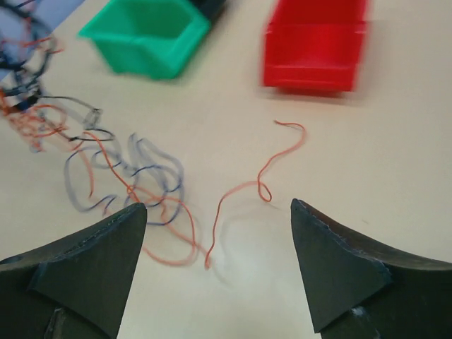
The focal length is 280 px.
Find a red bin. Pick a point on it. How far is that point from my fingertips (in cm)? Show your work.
Where the fingertips would meet: at (217, 207), depth: about 14.9 cm
Red bin: at (314, 37), depth: about 44.0 cm
Forward = object depth - fingertip depth = 44.0 - 14.9 = 29.1 cm
Right of the fingertips: about 14.4 cm
Down from the fingertips: about -23.3 cm
Distance = sqrt(forward^2 + right^2 + down^2) = sqrt(29.1^2 + 14.4^2 + (-23.3)^2) = 40.0 cm
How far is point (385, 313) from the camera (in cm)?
6.1
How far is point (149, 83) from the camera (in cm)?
47.5
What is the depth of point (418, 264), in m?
0.064
